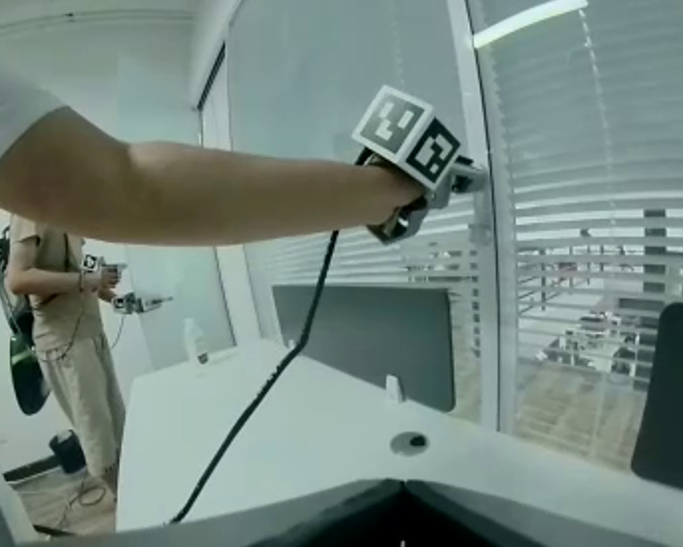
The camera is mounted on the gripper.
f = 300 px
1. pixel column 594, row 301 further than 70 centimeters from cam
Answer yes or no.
no
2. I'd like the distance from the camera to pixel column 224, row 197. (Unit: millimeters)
260 millimeters
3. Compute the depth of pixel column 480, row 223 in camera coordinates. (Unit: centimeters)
42 centimeters
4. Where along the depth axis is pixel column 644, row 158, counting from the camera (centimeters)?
24 centimeters
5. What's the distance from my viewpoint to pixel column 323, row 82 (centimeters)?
76 centimeters
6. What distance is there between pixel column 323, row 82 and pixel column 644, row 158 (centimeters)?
74 centimeters
